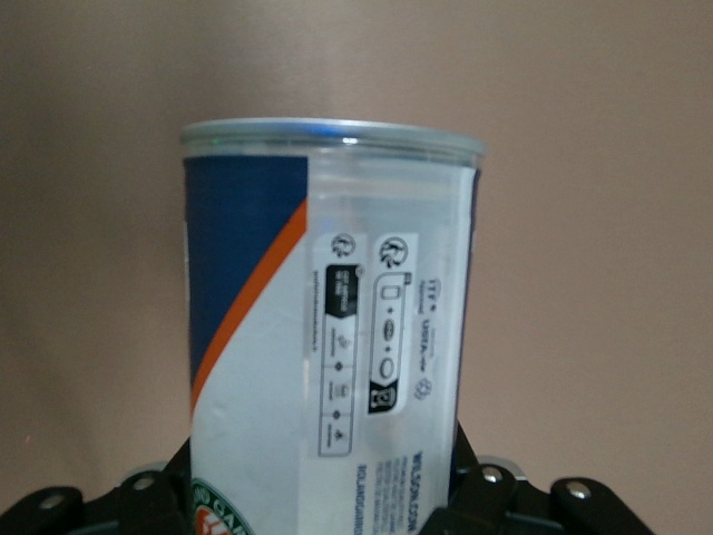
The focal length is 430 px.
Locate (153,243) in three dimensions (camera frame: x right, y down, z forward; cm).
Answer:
(-11.2, -1.4, 23.3)

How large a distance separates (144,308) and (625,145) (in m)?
0.315

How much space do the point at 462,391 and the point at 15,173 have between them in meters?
0.275

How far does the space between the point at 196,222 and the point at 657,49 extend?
337 mm

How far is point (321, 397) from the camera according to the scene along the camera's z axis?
0.093m

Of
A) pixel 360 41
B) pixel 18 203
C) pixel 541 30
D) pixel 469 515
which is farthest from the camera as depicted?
pixel 541 30

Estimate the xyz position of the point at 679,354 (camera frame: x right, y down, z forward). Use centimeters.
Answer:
(21.6, 5.8, 28.8)

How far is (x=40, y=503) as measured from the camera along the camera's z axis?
9.9cm

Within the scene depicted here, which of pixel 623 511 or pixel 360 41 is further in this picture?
pixel 360 41

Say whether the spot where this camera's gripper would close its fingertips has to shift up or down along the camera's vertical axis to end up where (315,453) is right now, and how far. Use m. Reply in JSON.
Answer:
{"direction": "up", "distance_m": 0.020}

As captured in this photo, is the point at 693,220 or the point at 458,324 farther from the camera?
the point at 693,220

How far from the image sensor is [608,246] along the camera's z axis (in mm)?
281

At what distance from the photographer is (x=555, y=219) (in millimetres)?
275

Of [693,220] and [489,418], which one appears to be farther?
[693,220]

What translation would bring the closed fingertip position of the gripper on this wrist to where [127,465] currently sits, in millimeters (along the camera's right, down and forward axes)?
(-113, 45, 65)

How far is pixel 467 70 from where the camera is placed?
0.266 m

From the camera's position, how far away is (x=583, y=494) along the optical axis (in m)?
0.099

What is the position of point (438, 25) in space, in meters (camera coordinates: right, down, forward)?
(0.049, -0.150, 0.263)

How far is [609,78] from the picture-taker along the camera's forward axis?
0.928 ft

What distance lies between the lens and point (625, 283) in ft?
0.928

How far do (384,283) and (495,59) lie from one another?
23.6 centimetres

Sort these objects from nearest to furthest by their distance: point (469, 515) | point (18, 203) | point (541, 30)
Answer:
point (469, 515) → point (18, 203) → point (541, 30)

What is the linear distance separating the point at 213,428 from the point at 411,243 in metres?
0.061

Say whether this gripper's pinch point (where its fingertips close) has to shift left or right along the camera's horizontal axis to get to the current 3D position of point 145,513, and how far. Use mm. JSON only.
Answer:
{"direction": "left", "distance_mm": 37}

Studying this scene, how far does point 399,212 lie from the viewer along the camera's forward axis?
93mm

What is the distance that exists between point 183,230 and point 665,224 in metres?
0.308

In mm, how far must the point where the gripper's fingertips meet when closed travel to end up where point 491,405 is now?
139
